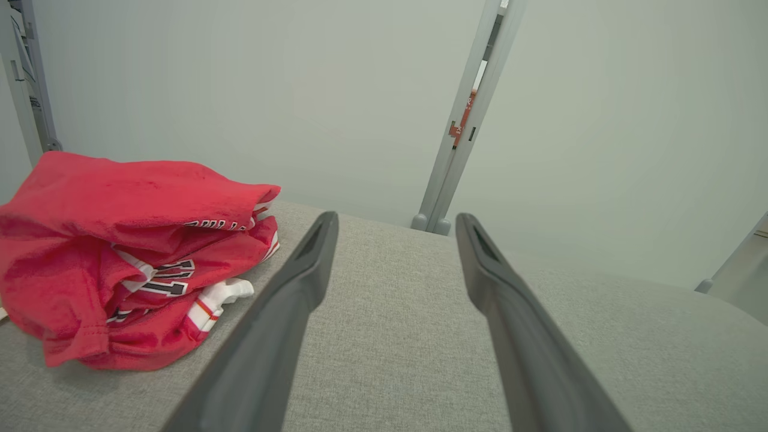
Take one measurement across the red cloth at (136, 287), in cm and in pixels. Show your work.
Real size ≈ 14.9 cm
Opposite edges: (133, 369), (142, 162)
Apparent size = √((142 - 133)² + (369 - 162)²) = 207 px
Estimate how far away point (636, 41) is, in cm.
60.8
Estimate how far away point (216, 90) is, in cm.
65.6
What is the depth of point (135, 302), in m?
0.206
